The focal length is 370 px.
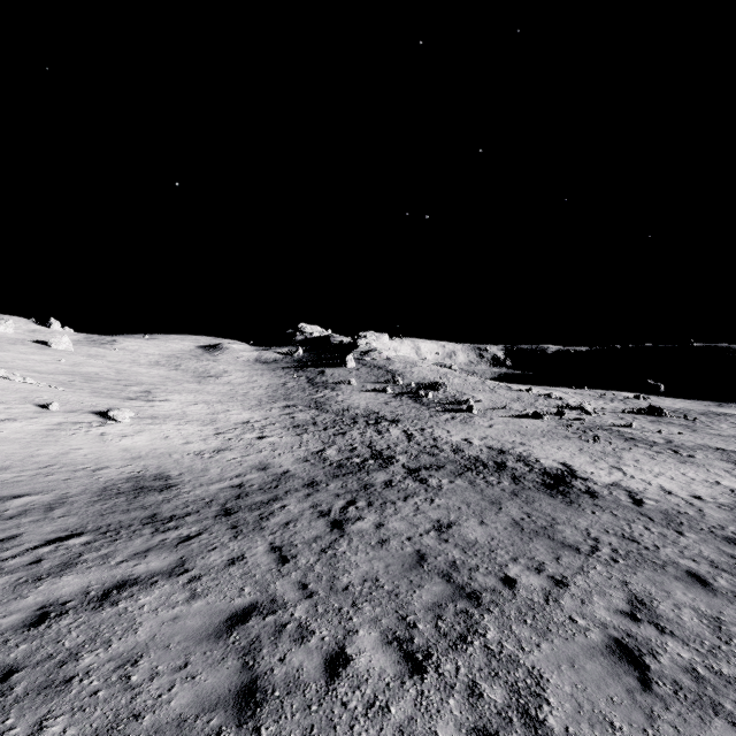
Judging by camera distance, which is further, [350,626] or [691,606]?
[691,606]

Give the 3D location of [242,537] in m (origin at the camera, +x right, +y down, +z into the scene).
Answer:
(-3.28, 4.41, 9.58)

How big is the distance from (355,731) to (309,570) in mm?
4070

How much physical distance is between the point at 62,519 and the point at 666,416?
2579 inches

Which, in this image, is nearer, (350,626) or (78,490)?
(350,626)

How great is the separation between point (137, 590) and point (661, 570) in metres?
10.8

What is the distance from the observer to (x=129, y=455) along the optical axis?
18.4 metres

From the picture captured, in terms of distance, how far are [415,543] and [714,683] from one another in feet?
18.6

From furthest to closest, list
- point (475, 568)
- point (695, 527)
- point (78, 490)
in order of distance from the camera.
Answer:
point (78, 490)
point (695, 527)
point (475, 568)

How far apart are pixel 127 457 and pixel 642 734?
67.6 ft

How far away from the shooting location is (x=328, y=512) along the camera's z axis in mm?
11898

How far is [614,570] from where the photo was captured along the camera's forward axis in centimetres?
808

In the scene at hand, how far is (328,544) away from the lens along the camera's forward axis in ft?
30.3

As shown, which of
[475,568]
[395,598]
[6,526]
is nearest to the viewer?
[395,598]

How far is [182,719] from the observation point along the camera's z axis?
13.1ft

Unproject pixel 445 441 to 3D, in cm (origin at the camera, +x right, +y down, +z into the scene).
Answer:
(586, 551, 2777)

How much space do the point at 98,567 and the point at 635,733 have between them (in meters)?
9.24

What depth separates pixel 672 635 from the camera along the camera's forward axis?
19.1ft

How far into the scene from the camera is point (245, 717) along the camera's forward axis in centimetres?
403

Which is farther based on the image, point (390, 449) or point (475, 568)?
point (390, 449)

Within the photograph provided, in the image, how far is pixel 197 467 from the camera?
709 inches

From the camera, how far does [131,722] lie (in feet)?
12.9

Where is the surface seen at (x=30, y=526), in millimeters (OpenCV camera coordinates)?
(-8950, 4193, 9758)
